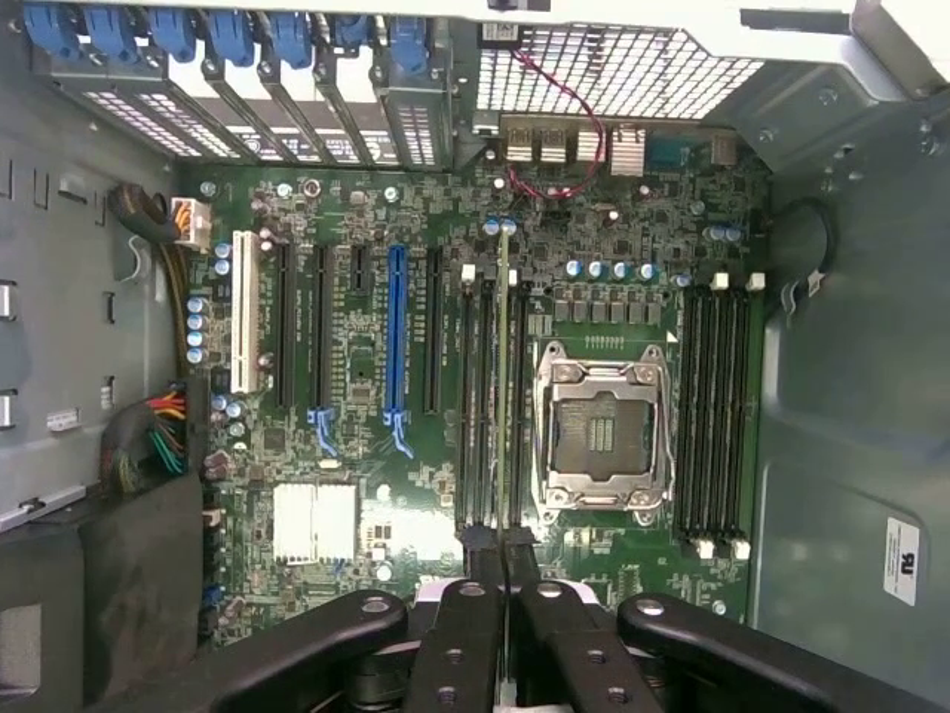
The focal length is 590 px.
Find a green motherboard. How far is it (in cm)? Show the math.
Location: (371, 438)
Endpoints: (213, 402), (757, 377)
Size in the image = √((757 − 213)² + (402 − 377)²) = 545 px
Real size ≈ 30.3 cm
Depth = focal length × real size ÷ size in the image = 590 × 30.3 ÷ 545 = 32.8 cm
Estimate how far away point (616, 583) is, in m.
0.335
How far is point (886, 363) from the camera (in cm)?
23.2
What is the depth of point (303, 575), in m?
0.330
